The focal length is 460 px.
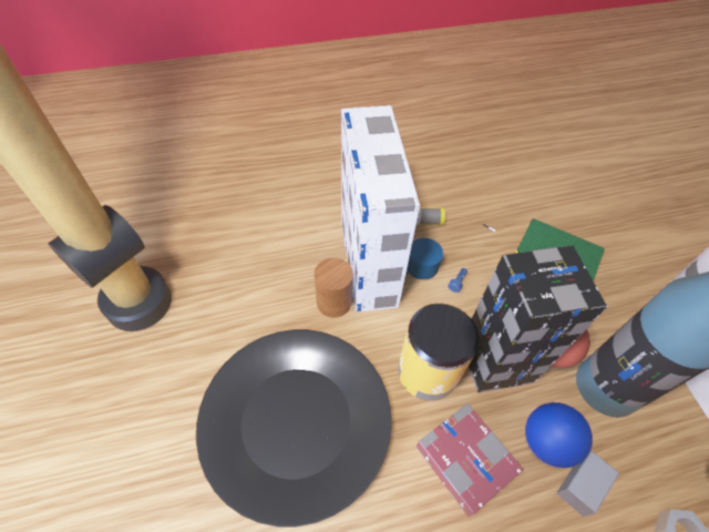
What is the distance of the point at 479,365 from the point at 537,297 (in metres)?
0.154

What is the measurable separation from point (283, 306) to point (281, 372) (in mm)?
95

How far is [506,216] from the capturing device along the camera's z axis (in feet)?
2.345

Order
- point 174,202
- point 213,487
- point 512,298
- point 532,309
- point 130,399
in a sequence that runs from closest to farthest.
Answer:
point 532,309 < point 512,298 < point 213,487 < point 130,399 < point 174,202

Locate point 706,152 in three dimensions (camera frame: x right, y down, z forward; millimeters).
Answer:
(620, -200, 811)

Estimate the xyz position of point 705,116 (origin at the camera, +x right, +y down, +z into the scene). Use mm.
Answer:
(661, -281, 869)

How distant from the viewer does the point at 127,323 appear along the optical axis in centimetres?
56.6

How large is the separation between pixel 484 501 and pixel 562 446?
9.6 cm

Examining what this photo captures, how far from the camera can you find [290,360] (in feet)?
1.848

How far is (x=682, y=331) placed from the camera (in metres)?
0.396

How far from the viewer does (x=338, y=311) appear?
596 mm

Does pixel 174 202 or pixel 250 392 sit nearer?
pixel 250 392

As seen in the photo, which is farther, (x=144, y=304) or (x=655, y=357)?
(x=144, y=304)

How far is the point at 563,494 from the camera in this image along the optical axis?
48.2 centimetres

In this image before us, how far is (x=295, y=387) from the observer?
1.799 ft

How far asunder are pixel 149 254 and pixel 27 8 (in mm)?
531

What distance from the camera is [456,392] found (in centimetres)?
55.3
